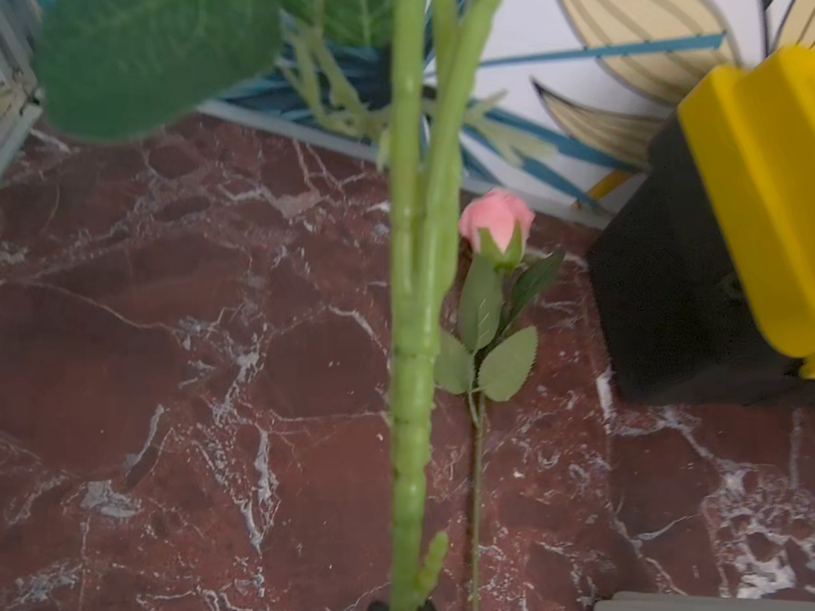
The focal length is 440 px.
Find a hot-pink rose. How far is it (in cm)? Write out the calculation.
Location: (495, 212)
Endpoints: (470, 245), (523, 201)
Size in pixels = sqrt((523 - 470)^2 + (245 - 201)^2) = 69 px
Physical size ≈ 5.2 cm
Distance = focal length * physical size / size in pixels = 440 * 5.2 / 69 = 33.2 cm
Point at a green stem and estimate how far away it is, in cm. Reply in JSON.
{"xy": [477, 406], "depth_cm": 32.5}
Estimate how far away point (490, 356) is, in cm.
31.6
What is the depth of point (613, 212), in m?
0.447
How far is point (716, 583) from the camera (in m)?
0.316
